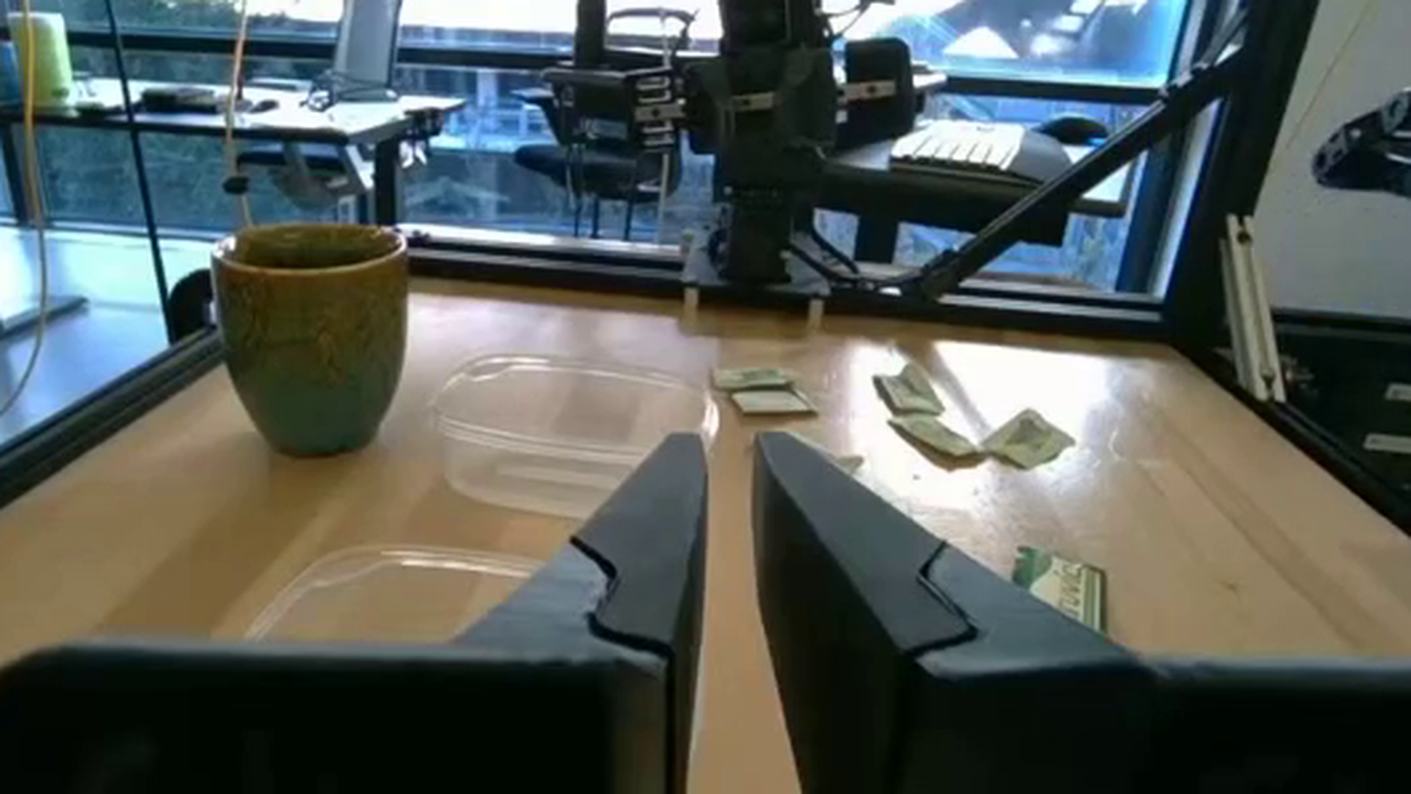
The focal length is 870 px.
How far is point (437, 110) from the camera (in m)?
2.578
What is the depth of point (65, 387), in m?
2.470
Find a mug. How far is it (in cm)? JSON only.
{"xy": [310, 278], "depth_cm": 42.5}
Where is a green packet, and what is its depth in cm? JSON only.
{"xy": [1068, 582], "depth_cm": 40.0}
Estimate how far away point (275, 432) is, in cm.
46.7
